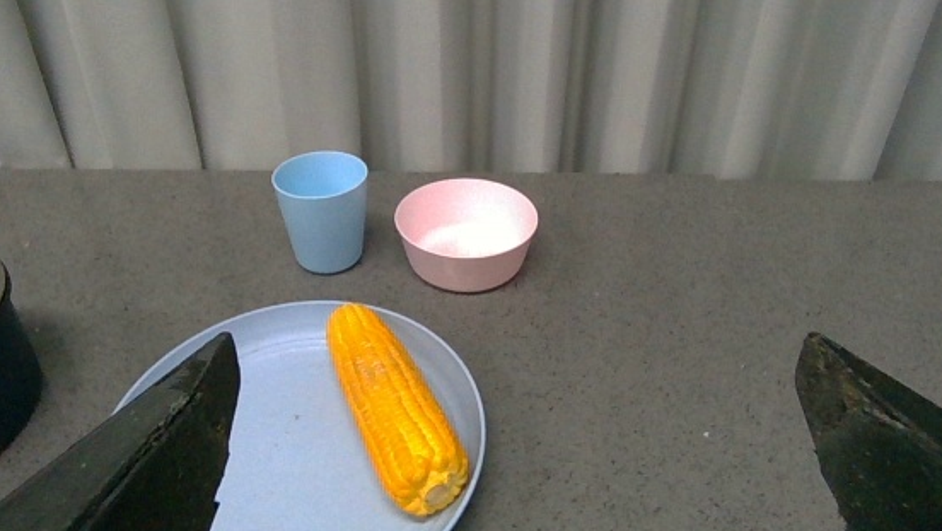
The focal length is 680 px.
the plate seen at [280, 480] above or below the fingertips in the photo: below
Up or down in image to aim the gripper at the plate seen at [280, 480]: down
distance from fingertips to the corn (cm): 30.3
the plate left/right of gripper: left
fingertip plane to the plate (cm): 18.4
